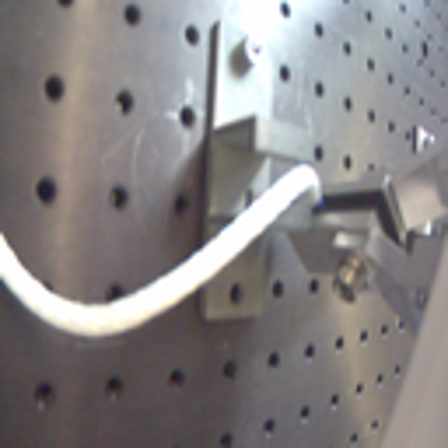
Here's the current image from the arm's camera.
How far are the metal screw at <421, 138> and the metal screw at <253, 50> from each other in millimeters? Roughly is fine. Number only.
158
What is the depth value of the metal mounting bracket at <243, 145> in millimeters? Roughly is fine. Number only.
121
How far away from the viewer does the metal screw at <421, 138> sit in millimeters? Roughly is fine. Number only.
233
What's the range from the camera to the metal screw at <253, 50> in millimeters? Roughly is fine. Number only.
139
